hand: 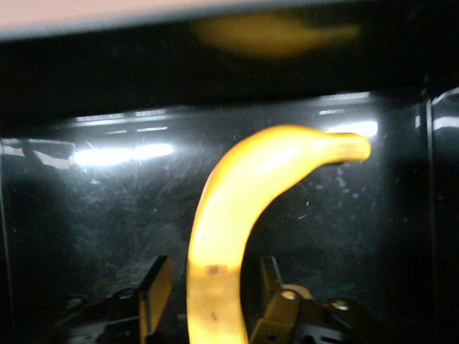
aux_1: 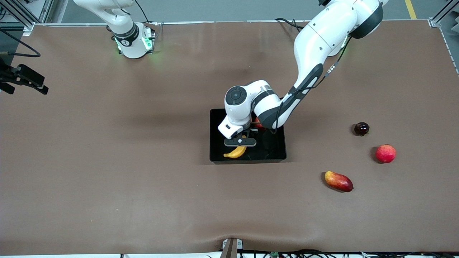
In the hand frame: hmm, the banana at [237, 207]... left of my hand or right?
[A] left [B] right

B

